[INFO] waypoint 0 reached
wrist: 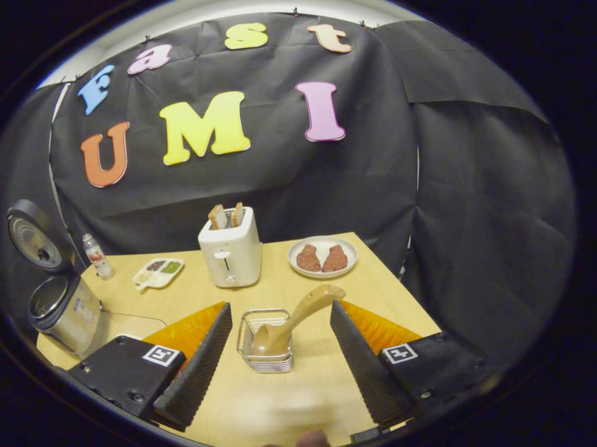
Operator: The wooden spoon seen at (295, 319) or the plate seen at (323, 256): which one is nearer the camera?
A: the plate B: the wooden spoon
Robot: B
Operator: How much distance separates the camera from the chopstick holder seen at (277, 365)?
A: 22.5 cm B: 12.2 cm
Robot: A
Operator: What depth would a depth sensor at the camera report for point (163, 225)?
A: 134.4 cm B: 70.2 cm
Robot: B
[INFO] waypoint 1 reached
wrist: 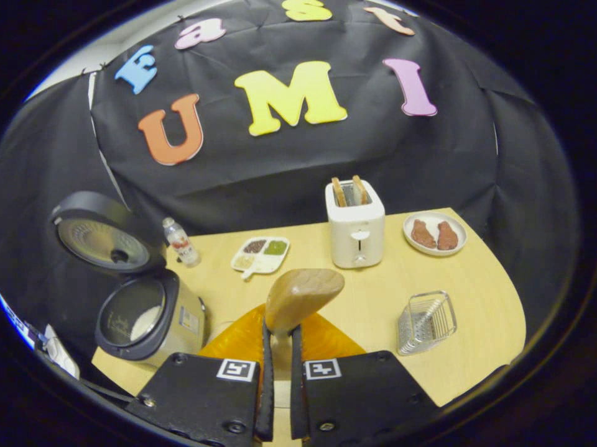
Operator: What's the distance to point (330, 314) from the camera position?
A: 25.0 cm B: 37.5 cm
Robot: B
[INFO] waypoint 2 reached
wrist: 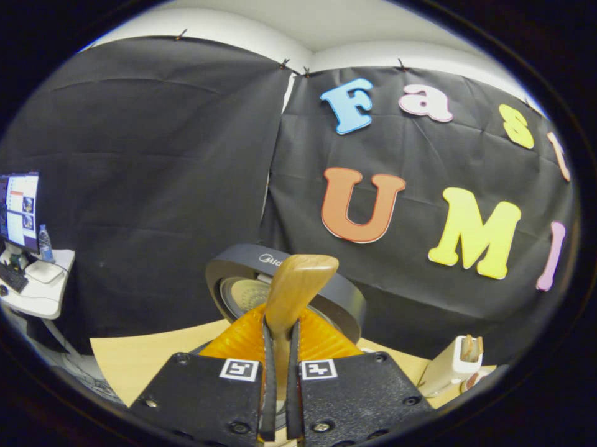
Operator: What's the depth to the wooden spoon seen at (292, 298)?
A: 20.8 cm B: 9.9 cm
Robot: B
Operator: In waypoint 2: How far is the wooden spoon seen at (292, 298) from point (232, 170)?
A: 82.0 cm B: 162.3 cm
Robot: A
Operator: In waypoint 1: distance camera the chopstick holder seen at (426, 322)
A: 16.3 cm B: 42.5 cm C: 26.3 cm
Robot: C
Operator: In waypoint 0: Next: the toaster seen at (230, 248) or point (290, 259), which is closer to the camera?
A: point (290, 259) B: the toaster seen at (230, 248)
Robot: B
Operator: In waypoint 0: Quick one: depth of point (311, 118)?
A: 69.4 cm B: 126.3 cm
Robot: A
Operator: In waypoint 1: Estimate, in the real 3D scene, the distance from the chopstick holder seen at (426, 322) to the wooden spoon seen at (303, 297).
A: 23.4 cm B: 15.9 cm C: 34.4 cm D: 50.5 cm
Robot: C
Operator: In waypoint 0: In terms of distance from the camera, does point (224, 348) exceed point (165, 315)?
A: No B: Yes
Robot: A
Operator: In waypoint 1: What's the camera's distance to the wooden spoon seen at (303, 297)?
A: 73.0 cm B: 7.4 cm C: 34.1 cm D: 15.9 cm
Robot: B
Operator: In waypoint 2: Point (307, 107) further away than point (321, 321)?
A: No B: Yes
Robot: B
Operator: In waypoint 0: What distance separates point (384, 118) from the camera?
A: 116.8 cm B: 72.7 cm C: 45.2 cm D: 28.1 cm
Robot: B
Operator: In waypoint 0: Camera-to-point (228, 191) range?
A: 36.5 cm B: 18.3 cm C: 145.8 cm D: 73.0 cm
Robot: D
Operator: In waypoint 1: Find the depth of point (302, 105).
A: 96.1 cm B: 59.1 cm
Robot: B
